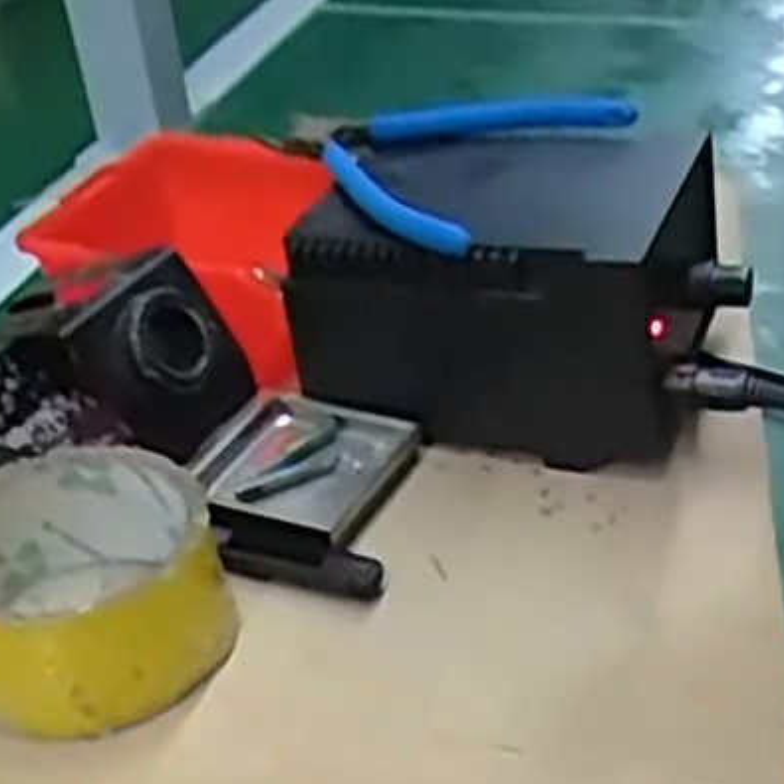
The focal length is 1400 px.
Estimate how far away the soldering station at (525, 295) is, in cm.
53.6
